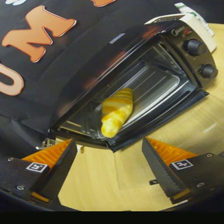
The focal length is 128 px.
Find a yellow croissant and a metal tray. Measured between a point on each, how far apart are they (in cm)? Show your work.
Yellow croissant: at (117, 111), depth: about 27.0 cm
Metal tray: at (156, 88), depth: about 26.2 cm
Offset in the image plane: about 10.0 cm
Depth offset = 27.0 - 26.2 = 0.8 cm
Total distance = sqrt(offset in the image plane^2 + depth offset^2) = sqrt(10.0^2 + 0.8^2) = 10.0 cm
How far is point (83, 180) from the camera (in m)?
0.354
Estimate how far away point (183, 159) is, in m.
0.080
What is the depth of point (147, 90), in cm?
28.1
